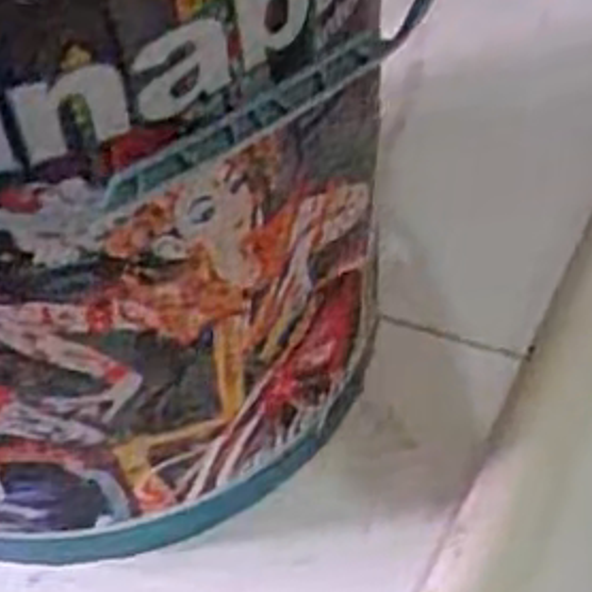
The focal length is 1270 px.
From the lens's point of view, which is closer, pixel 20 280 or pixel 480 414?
pixel 20 280

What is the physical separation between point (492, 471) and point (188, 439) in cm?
12.5

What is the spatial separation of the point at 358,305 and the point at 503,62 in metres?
0.263

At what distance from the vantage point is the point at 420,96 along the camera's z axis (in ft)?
2.300

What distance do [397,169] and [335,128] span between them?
22.2 centimetres

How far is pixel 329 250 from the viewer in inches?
18.02

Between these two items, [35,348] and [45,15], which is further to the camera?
[35,348]

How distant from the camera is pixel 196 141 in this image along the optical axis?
0.357 meters

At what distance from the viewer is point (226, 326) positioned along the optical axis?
0.428 meters

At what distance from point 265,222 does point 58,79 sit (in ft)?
0.323

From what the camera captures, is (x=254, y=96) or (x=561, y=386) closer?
(x=254, y=96)

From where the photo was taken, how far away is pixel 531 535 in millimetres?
477

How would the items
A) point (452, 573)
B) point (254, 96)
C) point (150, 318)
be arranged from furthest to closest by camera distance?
1. point (452, 573)
2. point (150, 318)
3. point (254, 96)

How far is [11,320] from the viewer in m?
0.388

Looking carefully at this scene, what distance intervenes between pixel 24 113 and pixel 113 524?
0.200m

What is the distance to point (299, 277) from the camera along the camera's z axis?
0.444 m

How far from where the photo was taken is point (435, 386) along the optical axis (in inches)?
21.48

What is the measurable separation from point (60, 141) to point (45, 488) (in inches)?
6.30

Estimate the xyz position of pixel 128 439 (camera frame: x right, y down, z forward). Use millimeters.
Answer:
(-59, 50, 443)

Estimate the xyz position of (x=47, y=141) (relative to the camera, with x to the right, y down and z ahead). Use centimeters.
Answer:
(-6.6, -4.1, 34.1)

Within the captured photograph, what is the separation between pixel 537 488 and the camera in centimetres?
49.3

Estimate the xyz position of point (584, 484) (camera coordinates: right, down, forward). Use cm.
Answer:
(11.5, 7.5, 49.9)

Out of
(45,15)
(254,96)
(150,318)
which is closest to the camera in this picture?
(45,15)
